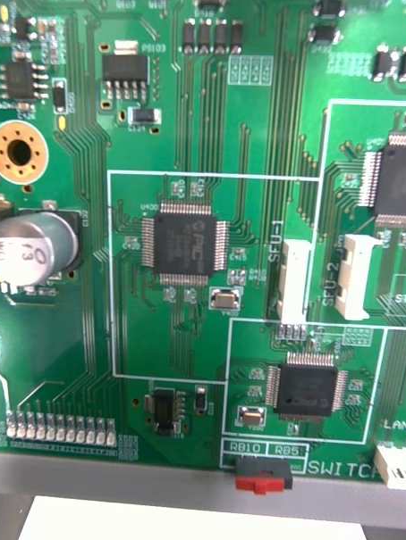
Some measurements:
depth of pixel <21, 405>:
6.7 cm
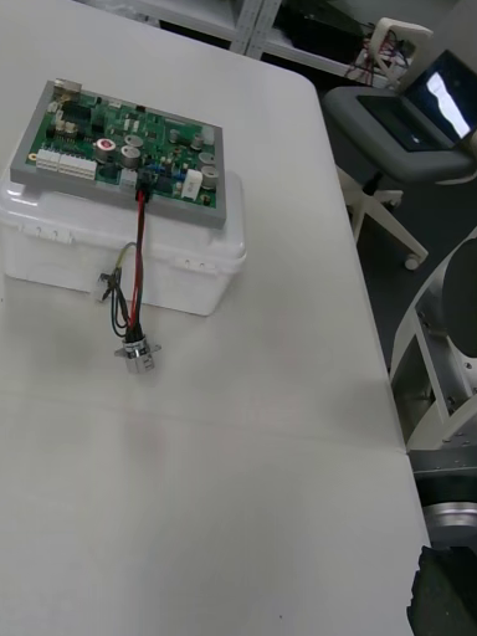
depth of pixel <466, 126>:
174.4 cm
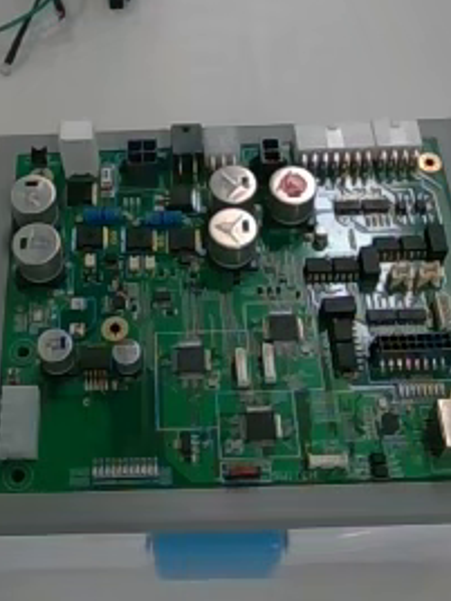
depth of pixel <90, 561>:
41.6 cm
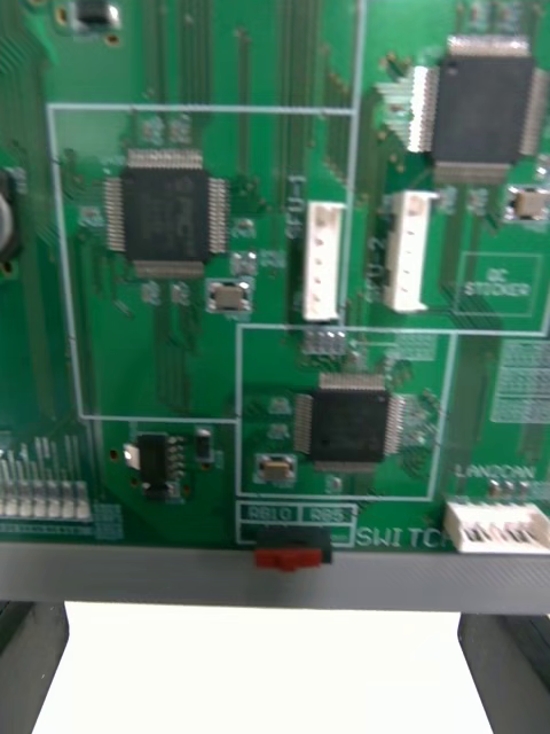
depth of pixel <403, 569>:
6.5 cm
